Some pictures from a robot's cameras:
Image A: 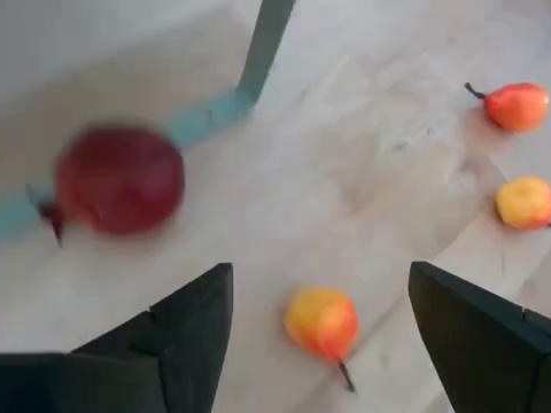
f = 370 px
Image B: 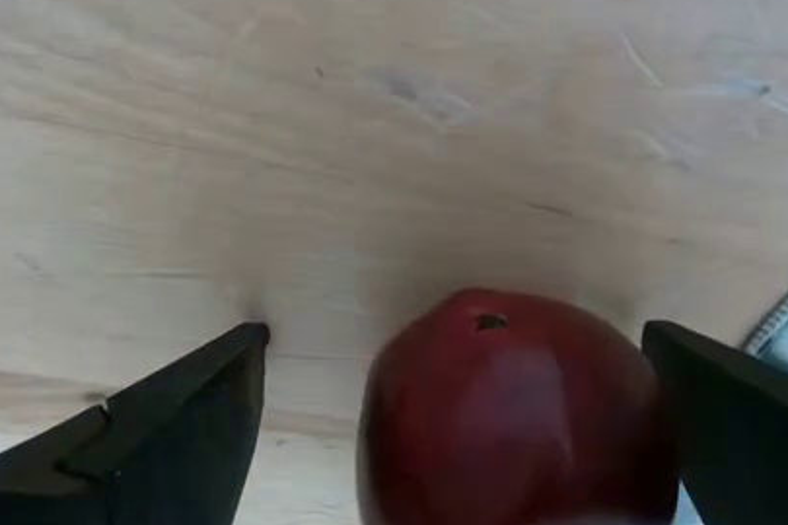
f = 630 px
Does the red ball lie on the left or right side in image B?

right

